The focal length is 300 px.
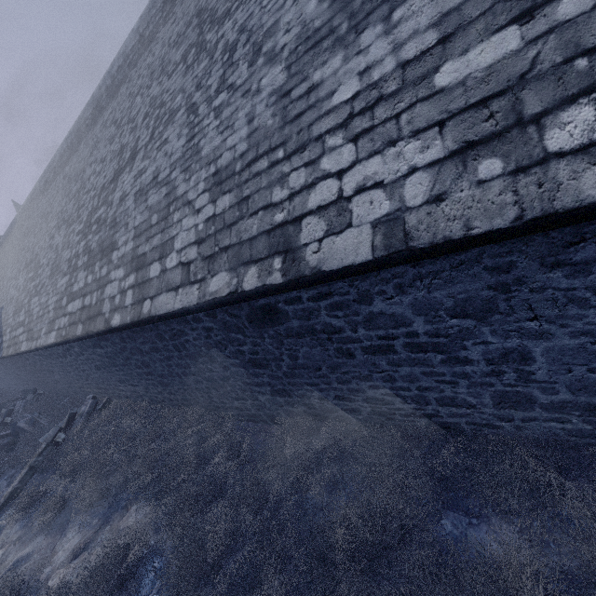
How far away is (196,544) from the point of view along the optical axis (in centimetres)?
395

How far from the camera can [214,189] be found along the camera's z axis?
416cm

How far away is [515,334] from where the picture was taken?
8.13 feet

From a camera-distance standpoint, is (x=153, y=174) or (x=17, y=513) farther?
(x=17, y=513)

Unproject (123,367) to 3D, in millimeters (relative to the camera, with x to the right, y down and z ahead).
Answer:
(-4264, 1694, 7277)

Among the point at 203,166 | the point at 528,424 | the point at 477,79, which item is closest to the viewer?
the point at 477,79

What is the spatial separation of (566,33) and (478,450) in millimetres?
3618

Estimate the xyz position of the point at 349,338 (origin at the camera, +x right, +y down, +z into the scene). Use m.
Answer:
(0.58, 0.45, 3.34)

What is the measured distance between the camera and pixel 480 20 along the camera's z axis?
221cm

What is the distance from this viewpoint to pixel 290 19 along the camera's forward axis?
3.73 metres

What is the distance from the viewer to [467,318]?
257 centimetres

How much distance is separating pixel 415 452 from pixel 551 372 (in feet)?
5.88

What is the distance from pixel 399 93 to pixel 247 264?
216 cm

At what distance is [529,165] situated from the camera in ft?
6.04

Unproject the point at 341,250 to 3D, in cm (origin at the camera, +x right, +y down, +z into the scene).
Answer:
(38, -42, 260)

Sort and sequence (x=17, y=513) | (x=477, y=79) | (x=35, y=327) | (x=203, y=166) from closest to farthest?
(x=477, y=79), (x=203, y=166), (x=17, y=513), (x=35, y=327)

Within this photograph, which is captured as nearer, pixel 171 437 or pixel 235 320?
pixel 235 320

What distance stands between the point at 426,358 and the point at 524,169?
73.1 inches

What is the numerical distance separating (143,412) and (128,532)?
3071 mm

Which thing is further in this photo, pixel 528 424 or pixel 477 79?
pixel 528 424

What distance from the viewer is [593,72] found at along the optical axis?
68.2 inches

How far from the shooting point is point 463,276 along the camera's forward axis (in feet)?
7.79

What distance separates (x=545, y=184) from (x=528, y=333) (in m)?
1.24
